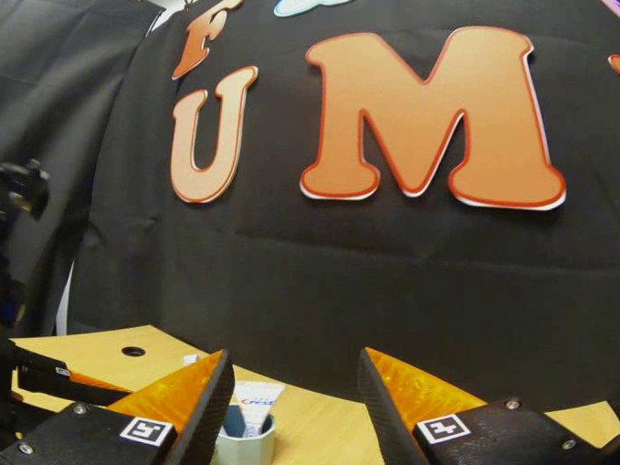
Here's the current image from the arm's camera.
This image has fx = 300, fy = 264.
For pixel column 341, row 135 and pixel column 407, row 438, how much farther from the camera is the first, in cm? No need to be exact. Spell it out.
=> thirty-three centimetres
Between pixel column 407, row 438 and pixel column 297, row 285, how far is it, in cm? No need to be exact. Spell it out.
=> thirty-eight centimetres
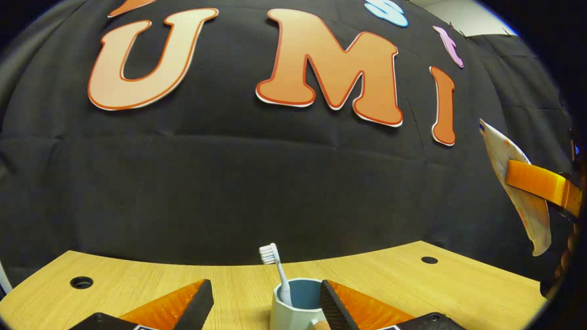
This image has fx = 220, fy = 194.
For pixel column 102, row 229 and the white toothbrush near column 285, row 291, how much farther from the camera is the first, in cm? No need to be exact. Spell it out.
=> ten centimetres
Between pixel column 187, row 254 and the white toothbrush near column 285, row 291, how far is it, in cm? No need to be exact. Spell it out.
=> twenty-nine centimetres
